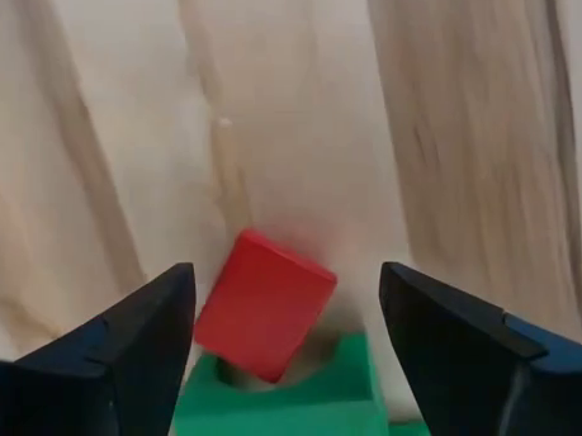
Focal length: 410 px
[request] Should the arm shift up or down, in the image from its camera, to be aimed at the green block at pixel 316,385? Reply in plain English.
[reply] The gripper should go down.
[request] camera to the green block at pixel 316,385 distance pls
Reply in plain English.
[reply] Roughly 124 mm.
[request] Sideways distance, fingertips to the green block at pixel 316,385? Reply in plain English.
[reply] About 8 mm to the right, I think.
